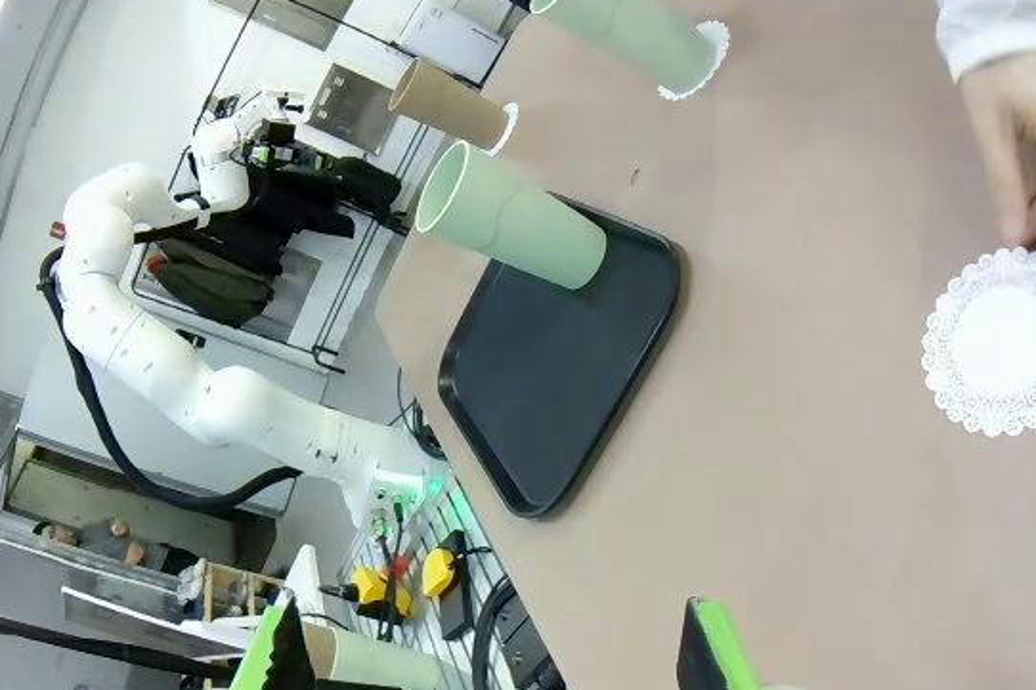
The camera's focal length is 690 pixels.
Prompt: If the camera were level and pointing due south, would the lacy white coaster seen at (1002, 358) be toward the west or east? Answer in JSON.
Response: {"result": "west"}

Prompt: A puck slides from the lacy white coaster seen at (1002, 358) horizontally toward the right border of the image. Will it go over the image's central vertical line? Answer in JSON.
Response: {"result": "no"}

